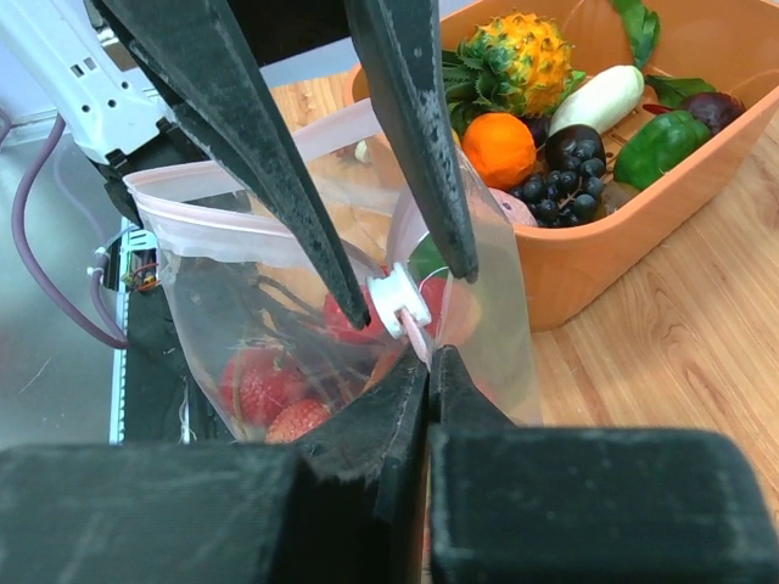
Q: I need the approach-axis distance from the fingertips to the green pepper at (672, 136). (Unit: inches)
A: It's 13.1 inches.
Q: Tell me the sideways distance I'd have to cover to line up with the green pepper at (672, 136). (Unit: inches)
A: 8.1 inches right.
Q: Am I to the right of the pineapple, meaning I should slide left?
A: Nope
Q: Is the pineapple still farther away than 6 inches along the line the tool tip is pointing?
A: Yep
